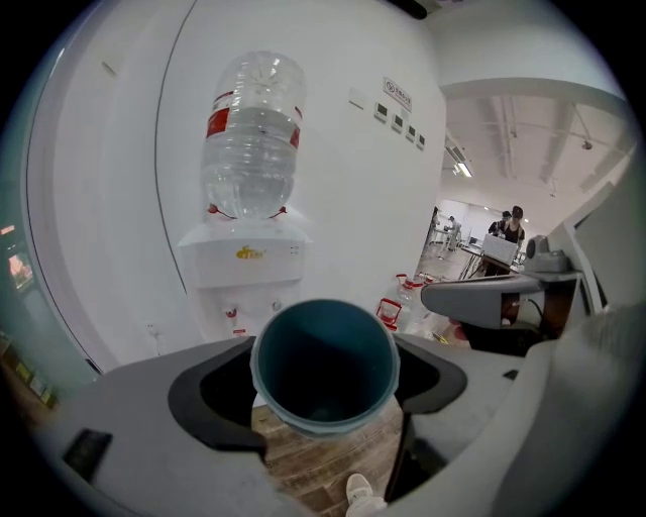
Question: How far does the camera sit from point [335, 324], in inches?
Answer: 3.9

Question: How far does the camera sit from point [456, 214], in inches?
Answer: 197.1

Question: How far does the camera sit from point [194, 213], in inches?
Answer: 16.2

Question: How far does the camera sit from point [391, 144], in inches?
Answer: 27.2

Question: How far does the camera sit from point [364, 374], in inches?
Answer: 3.4

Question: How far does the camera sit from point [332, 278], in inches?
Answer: 32.9

